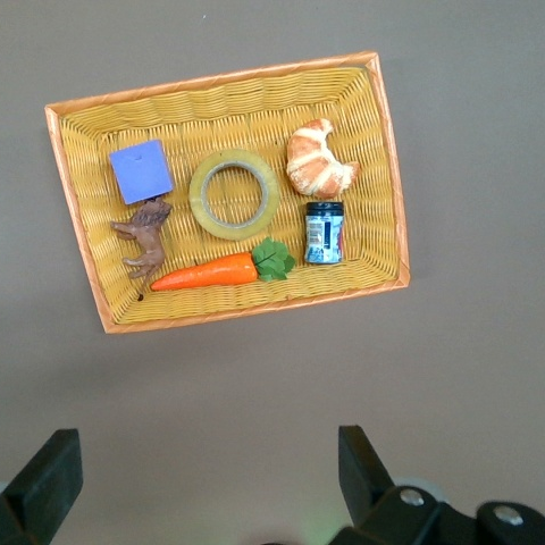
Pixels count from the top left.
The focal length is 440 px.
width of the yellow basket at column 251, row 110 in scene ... 39.8 cm
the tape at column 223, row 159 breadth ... 11.7 cm
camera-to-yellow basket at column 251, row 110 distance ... 56.5 cm
